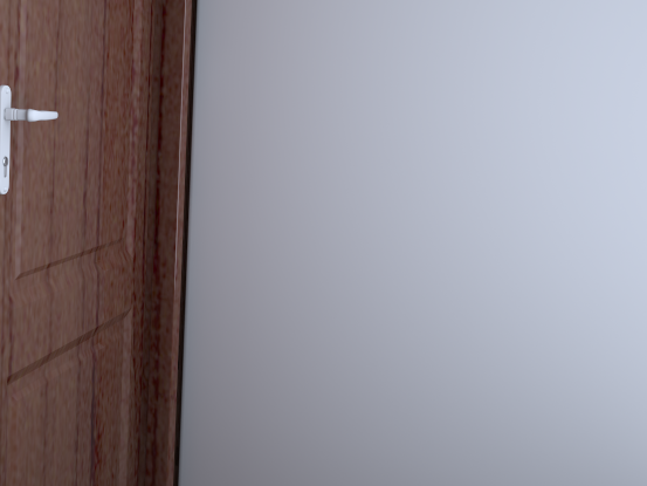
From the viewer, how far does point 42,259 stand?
1.47m

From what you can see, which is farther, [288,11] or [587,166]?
[288,11]

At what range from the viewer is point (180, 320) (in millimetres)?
1996

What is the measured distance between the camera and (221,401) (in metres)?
1.92

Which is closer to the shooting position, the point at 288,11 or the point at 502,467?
the point at 502,467

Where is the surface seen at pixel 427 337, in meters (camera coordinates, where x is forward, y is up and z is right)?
(1.67, -0.15, 0.16)

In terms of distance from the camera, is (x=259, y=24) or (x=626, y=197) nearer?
(x=626, y=197)

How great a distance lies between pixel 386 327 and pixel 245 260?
31cm

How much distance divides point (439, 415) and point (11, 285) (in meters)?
0.70

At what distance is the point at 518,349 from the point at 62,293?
690mm

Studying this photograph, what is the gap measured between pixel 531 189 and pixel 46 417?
0.79 meters

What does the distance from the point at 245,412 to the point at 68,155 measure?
0.62 metres

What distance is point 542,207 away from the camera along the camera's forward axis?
1.55 meters

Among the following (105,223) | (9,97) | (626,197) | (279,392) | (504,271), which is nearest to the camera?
(9,97)

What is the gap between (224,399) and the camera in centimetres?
192

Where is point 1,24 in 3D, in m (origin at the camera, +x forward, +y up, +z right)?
(1.27, 0.27, -0.40)

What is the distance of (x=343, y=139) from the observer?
5.67 feet

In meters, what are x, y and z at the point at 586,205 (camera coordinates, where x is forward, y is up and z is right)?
(1.51, 0.05, 0.38)

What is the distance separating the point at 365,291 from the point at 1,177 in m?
0.66

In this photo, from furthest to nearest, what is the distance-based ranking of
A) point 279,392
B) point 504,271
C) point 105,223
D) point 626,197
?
point 279,392
point 105,223
point 504,271
point 626,197

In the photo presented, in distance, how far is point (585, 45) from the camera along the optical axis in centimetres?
149

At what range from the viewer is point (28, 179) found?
4.59 feet

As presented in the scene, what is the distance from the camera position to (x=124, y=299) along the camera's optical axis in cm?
182
